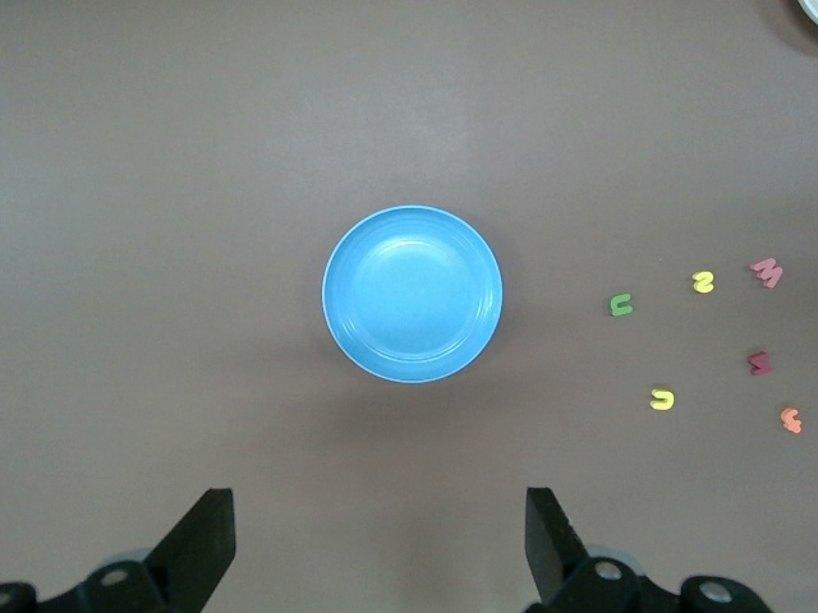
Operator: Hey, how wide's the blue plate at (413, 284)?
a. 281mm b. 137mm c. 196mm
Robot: c
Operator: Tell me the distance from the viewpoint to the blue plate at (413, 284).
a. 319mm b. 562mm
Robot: b
